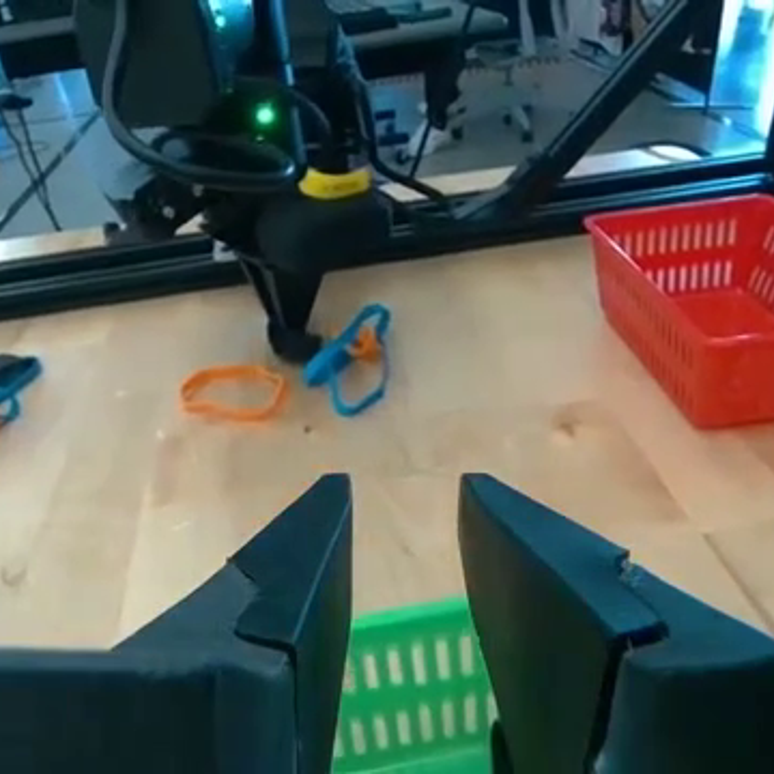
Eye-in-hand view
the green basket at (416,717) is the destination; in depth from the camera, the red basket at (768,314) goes closer
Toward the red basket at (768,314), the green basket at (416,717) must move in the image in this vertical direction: up.
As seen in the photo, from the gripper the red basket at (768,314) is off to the right.
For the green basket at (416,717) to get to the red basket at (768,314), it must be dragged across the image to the right.
